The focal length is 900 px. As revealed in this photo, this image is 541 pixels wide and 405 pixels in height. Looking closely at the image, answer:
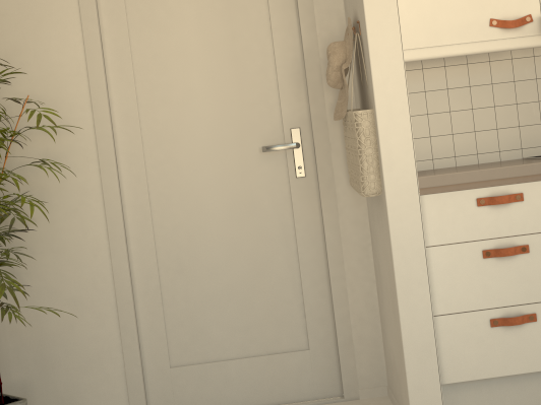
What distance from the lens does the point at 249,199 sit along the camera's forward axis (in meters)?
3.81

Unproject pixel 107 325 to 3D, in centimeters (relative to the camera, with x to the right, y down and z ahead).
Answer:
(-67, 51, 380)

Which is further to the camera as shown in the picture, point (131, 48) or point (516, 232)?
point (131, 48)

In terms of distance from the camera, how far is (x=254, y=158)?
3.81 m

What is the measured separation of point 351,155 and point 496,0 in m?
0.82

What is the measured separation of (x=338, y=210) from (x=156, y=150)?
0.80 m

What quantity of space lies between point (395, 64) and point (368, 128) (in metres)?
0.24

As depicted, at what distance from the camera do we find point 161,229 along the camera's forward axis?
382 cm

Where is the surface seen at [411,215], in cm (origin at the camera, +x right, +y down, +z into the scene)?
(50, 5, 318)

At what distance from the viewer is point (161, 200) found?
3.81 m

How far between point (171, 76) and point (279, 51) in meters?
0.46

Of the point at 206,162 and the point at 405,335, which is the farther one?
the point at 206,162

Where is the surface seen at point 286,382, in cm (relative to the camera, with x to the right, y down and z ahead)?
(7, 76, 385)

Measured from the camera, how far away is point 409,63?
3.75m

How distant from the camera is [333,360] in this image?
3.84 meters

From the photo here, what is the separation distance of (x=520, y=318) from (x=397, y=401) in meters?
0.64

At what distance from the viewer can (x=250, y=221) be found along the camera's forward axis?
12.5 ft

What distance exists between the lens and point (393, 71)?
10.3 ft

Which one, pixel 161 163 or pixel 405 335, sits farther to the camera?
pixel 161 163

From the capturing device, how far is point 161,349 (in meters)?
3.83

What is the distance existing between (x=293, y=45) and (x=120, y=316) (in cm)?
134
